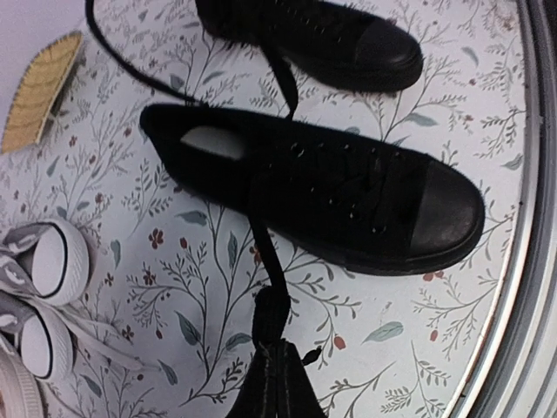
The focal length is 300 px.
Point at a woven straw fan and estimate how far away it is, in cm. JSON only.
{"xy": [47, 73], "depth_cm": 37.0}
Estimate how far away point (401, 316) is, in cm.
18.9
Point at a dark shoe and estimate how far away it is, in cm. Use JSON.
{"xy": [374, 206], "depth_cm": 17.3}
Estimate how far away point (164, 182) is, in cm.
26.0
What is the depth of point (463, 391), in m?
0.161
